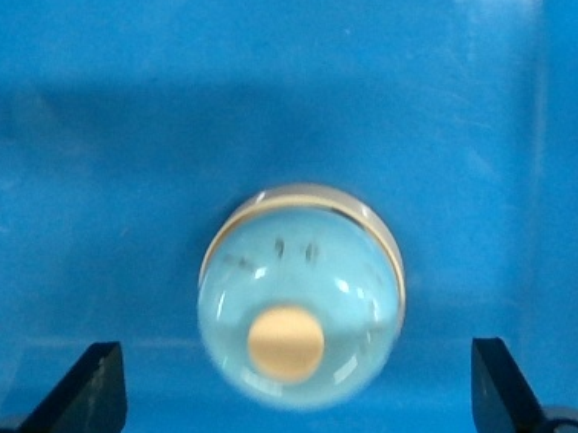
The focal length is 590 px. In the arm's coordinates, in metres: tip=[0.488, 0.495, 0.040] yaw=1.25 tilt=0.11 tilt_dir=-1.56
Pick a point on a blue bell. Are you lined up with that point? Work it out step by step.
Blue bell: at (300, 294)
Going straight down, the gripper lands at: (298, 351)
Gap right in the picture ≈ 0.002 m
Gap up in the picture ≈ 0.019 m
Picture right, in the arm's axes = (cos(yaw), sin(yaw)) = (cos(1.25), sin(1.25)) = (0.315, 0.949)
Picture up, in the arm's axes = (-sin(yaw), cos(yaw)) = (-0.949, 0.315)
Move = gap right · picture right + gap up · picture up = 0.002 · (0.315, 0.949) + 0.019 · (-0.949, 0.315) = (-0.017, 0.008) m
Target = tip + move = (0.488, 0.495) + (-0.017, 0.008) = (0.471, 0.503) m
Distance to move = √((-0.017)² + 0.008²) = 0.019 m
Lined up (within 0.02 m)? 0.019 < 0.02, so yes
